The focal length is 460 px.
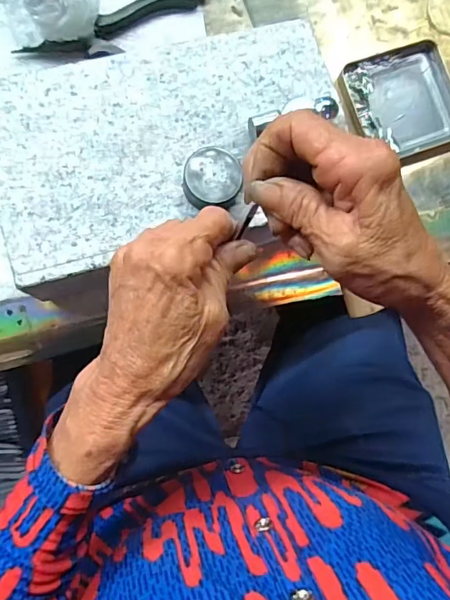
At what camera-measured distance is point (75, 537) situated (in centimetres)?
24.2

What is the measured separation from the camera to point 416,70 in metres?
0.43

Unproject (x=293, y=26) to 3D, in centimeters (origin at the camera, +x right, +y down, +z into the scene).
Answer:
(5.0, -20.1, 33.7)

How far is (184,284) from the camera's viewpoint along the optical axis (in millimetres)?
212

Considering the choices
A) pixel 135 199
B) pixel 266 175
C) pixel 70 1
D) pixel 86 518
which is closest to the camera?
pixel 266 175

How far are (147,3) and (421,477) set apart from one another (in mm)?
482

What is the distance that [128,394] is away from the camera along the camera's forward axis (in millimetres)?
220

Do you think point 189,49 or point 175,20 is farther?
point 175,20

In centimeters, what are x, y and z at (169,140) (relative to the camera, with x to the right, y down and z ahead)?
(-3.8, -11.0, 31.5)

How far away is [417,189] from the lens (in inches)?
16.49

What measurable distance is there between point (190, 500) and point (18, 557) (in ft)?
0.44

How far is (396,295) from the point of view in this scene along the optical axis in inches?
8.51

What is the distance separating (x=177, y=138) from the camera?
0.32 m

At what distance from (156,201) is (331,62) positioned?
229mm

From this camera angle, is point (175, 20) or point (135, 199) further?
point (175, 20)

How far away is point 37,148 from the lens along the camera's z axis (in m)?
0.30

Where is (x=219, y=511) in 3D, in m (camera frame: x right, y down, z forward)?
(-0.003, 0.144, 0.312)

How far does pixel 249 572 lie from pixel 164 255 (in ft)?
0.58

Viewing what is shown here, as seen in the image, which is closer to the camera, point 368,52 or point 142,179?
point 142,179

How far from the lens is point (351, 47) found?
0.42 metres

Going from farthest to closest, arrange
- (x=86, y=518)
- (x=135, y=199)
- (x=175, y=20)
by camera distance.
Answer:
(x=175, y=20) > (x=135, y=199) > (x=86, y=518)

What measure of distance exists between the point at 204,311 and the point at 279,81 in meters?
0.20

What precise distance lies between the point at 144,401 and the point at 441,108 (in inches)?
15.48
